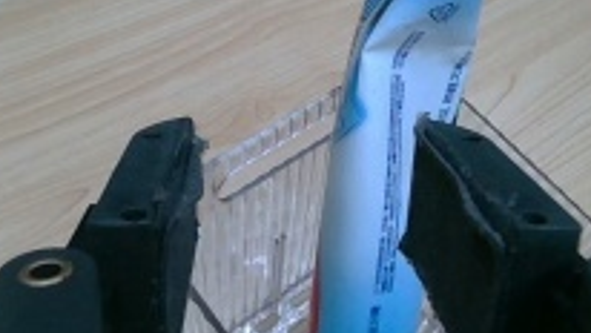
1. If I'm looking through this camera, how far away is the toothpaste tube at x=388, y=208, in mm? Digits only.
190
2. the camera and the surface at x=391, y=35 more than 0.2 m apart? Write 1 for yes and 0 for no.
0
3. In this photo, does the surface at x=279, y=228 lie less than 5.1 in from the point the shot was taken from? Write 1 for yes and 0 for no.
0
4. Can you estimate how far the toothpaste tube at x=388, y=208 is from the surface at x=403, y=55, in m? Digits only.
0.045
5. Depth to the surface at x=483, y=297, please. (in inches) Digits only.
3.2
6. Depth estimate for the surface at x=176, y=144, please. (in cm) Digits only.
9.4
